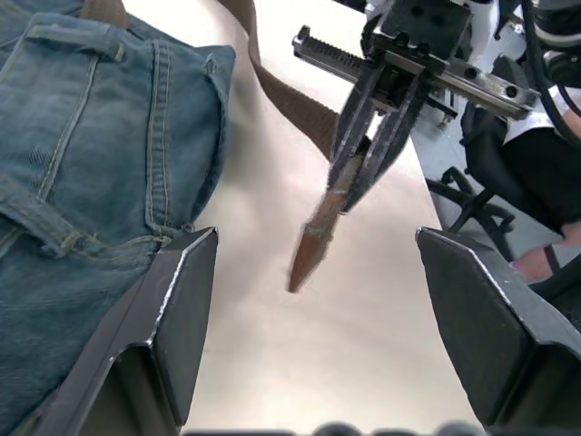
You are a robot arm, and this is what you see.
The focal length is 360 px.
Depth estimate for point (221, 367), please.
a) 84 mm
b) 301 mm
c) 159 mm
c
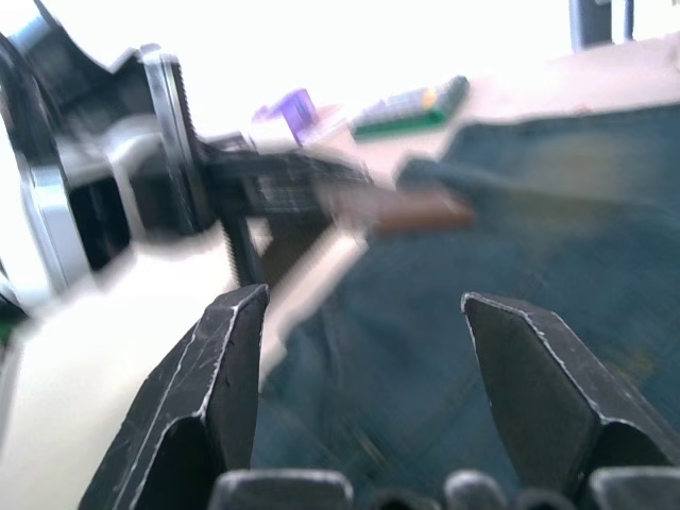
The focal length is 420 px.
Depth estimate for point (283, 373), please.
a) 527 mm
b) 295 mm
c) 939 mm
b
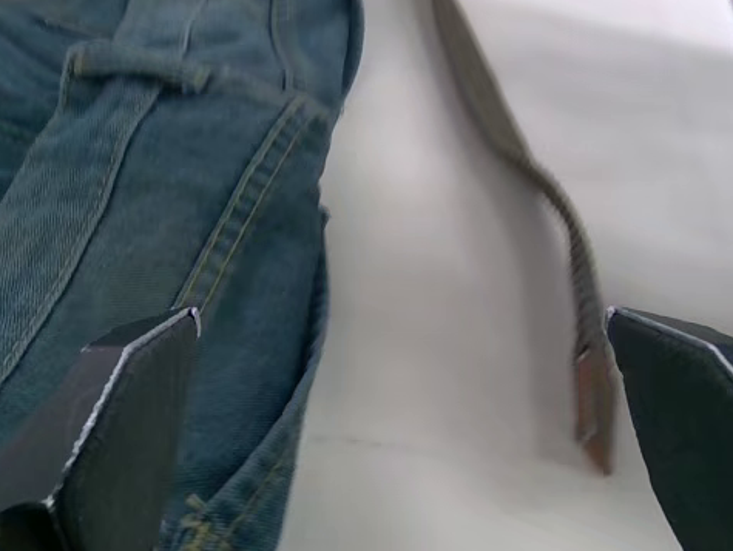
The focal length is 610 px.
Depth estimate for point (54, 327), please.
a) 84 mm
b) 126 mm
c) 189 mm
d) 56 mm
c
